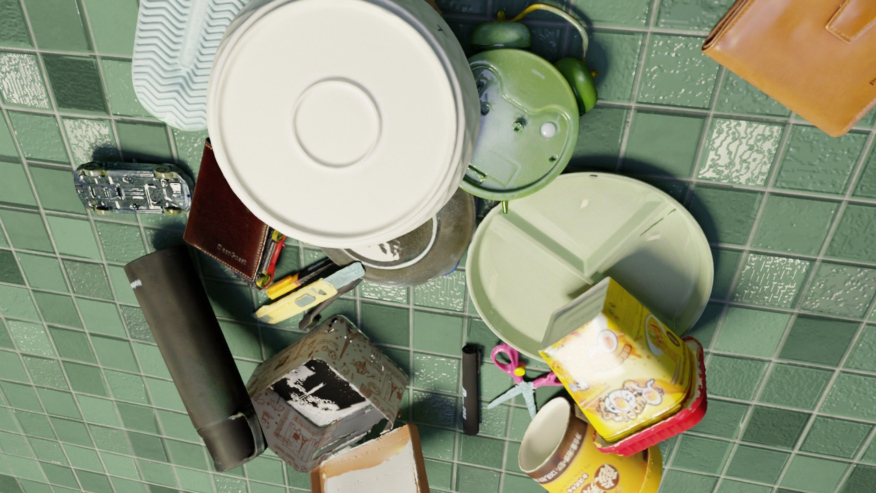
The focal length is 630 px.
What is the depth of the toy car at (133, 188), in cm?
65.4
